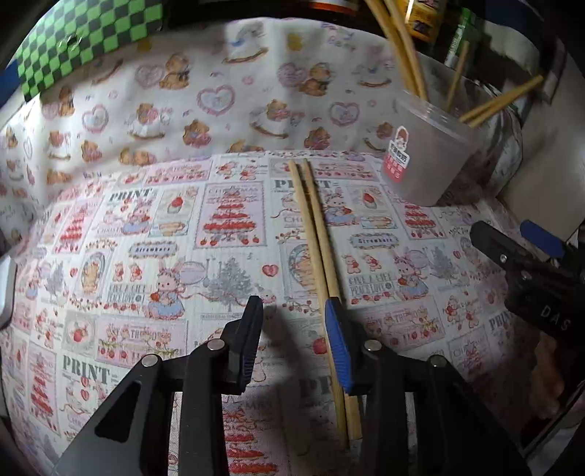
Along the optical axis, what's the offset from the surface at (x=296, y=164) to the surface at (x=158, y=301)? about -95mm
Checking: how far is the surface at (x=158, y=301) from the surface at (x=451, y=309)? about 215mm
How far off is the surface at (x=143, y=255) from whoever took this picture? about 143mm
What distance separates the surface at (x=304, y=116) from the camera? about 204mm
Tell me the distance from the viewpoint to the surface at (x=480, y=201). about 225mm
